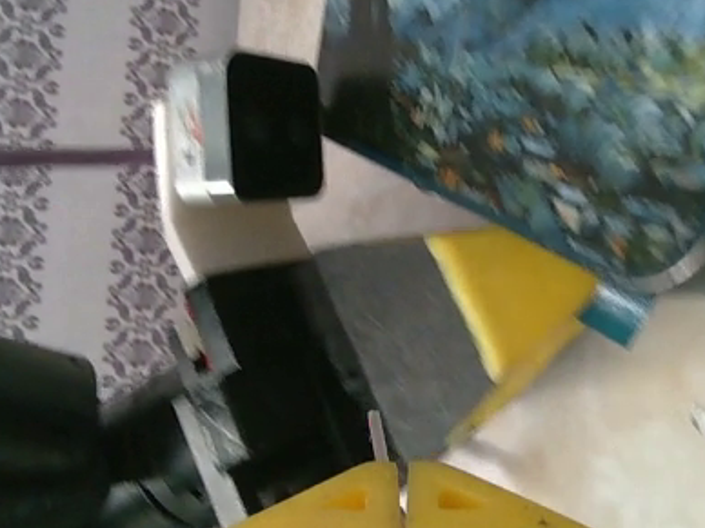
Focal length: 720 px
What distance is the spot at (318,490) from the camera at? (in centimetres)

8.4 cm.

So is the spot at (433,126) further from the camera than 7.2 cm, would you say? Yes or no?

Yes.

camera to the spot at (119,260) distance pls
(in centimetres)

76.8 cm.

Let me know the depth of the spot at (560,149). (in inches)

4.4 in.

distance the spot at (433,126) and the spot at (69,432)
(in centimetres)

13.7 cm.

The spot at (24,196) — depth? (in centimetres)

73.6 cm.

